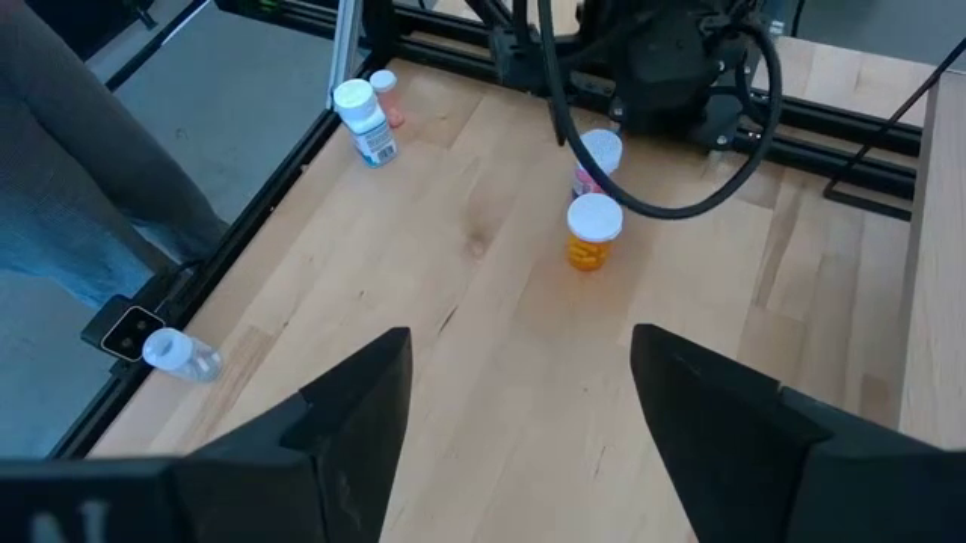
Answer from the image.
> A box must be placed so both the white bottle at (175, 353) and the white cap at (595, 213) are to its left in the image. Which one should it sit just beside, the white cap at (595, 213) or the white bottle at (175, 353)?
the white cap
> Suppose a bug flipped the camera feed horizontally. Would the white bottle at (175, 353) then show up to the left or right of the white cap at (595, 213)?
right
